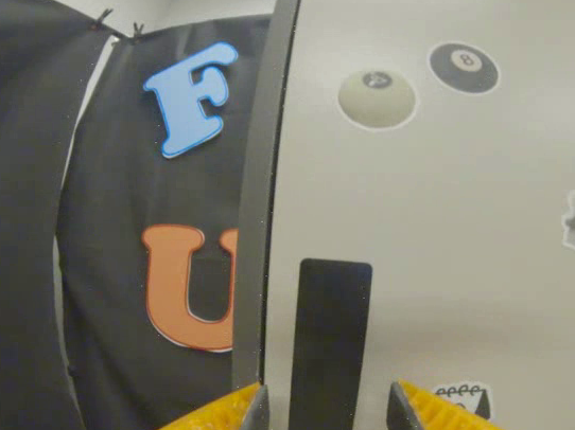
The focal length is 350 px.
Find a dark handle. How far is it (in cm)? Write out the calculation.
Pixel: (327, 376)
Edges: (292, 374), (360, 380)
Span in pixels = √((360 - 292)² + (380 - 374)²) = 68 px
Real span ≈ 3.3 cm
Depth = focal length × real span / span in pixels = 350 × 3.3 / 68 = 17.0 cm
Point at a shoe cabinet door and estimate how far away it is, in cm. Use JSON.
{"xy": [529, 311], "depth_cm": 15.3}
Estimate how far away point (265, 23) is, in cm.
73.2
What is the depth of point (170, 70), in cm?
75.0
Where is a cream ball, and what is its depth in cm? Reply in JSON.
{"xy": [377, 97], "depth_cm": 16.0}
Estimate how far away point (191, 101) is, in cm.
73.8
